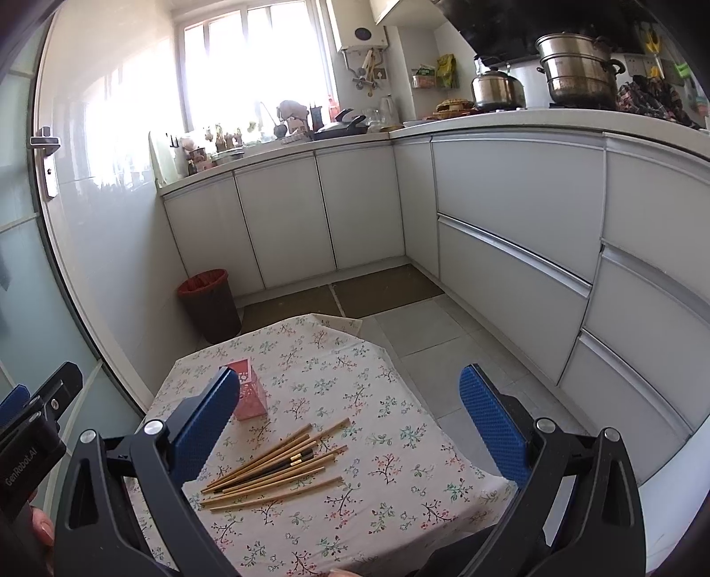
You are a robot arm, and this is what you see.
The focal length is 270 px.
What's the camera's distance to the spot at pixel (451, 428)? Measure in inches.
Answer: ~26 in
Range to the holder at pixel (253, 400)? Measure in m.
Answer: ~0.48 m
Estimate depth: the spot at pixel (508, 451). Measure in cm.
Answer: ~6 cm
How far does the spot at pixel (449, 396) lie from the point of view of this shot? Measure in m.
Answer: ~0.77 m
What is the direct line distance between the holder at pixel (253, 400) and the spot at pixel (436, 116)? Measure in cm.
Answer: ~155 cm
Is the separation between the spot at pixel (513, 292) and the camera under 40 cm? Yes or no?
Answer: no
